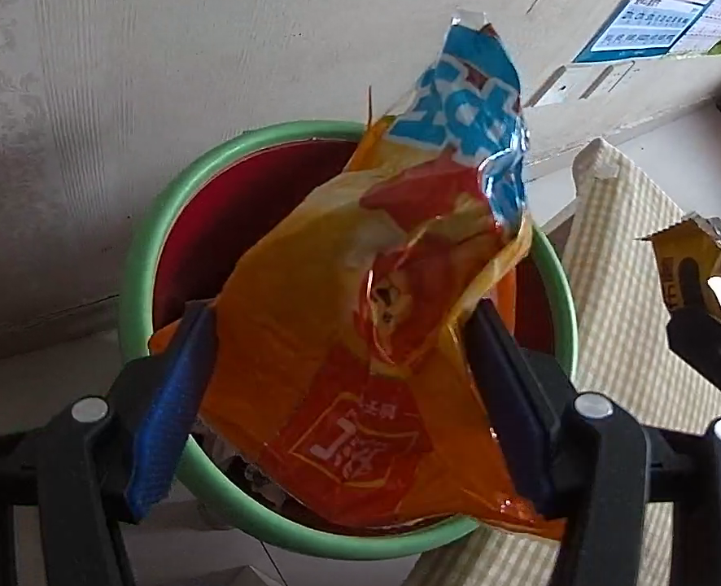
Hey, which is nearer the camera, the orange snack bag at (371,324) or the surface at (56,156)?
the orange snack bag at (371,324)
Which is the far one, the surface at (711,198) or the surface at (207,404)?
the surface at (711,198)
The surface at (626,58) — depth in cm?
about 68.7 cm
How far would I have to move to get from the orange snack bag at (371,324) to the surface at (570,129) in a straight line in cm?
about 95.1 cm
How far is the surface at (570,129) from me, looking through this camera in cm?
about 89.7 cm
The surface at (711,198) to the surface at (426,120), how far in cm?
about 182.1 cm
